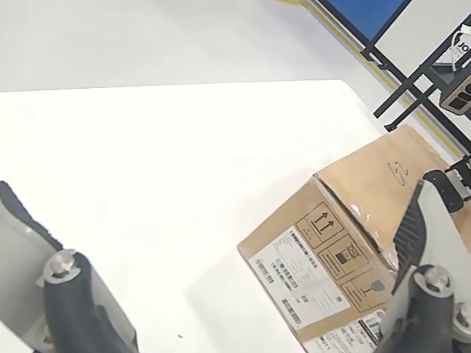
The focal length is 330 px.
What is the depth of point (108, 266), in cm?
33.6
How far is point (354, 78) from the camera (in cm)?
279.5
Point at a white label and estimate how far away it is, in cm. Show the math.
Position in the image: (293, 276)
Edges: (270, 243), (323, 318)
Span in the image = √((323 - 270)² + (318 - 243)²) = 92 px
Actual span ≈ 9.8 cm
Distance from the camera = focal length × actual span / span in the image = 330 × 9.8 / 92 = 35.2 cm
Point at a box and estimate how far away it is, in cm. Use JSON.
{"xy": [321, 256], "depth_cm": 33.9}
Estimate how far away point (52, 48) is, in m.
1.378
